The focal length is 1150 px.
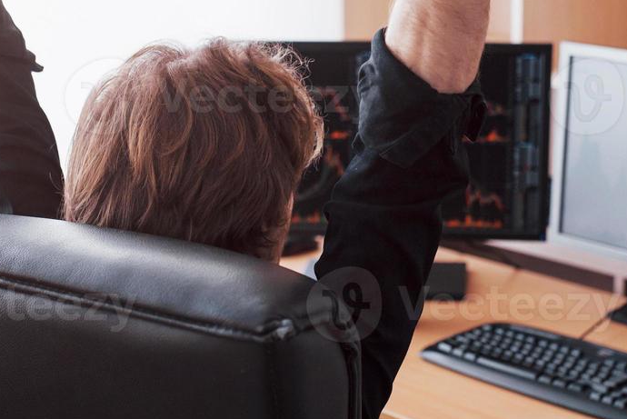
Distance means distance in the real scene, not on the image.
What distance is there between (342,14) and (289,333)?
1.98 metres

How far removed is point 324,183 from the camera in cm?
217

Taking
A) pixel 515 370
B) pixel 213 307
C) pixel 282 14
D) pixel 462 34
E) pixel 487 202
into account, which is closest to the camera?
pixel 213 307

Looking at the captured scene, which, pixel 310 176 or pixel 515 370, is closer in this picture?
pixel 515 370

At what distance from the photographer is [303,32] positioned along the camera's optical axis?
266cm

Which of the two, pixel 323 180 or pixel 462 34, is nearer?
pixel 462 34

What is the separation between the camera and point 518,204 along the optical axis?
2.13m

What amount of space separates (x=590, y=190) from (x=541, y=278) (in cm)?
27

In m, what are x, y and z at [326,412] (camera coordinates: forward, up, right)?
(0.78, -0.13, 0.01)

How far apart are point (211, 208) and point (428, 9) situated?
24cm

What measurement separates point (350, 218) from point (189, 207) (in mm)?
134

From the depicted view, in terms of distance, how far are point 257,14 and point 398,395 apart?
108cm

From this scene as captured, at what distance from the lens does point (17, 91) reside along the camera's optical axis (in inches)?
48.7

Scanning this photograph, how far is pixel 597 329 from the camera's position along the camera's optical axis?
2018 mm

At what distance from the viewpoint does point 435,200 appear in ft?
3.22

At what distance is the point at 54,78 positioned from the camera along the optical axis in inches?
89.4

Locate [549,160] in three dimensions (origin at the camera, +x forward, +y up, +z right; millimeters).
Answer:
(2121, 91, 441)

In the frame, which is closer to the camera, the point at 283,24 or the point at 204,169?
the point at 204,169

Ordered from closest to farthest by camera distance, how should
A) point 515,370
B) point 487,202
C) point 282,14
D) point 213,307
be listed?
point 213,307 < point 515,370 < point 487,202 < point 282,14

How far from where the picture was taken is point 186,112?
96 cm

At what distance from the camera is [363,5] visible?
2659 mm

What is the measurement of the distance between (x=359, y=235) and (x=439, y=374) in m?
0.95

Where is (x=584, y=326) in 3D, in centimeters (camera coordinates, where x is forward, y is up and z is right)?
(203, -21, 48)
